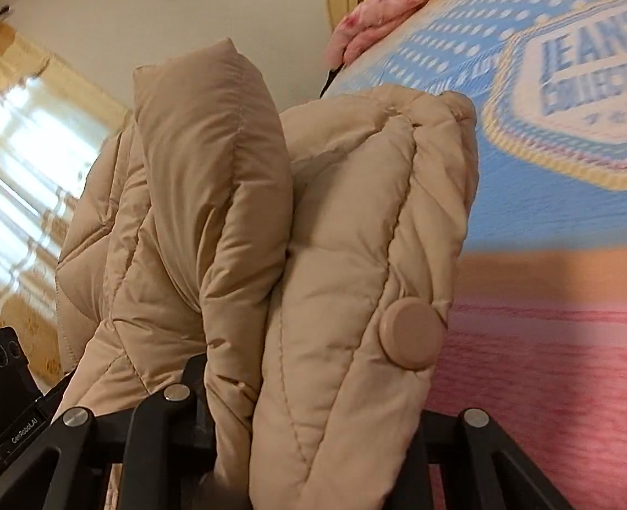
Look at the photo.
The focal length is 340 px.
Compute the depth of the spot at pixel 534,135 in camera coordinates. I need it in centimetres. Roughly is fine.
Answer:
Around 27 centimetres
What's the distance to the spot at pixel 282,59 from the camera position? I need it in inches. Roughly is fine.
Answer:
Around 82 inches
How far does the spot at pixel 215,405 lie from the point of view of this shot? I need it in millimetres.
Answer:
Around 71 millimetres
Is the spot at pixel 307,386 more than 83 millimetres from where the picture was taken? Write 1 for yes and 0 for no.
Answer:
0
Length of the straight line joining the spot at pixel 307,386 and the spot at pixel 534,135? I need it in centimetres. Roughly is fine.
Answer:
Around 33 centimetres
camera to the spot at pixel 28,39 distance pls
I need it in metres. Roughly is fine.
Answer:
Around 1.16 metres
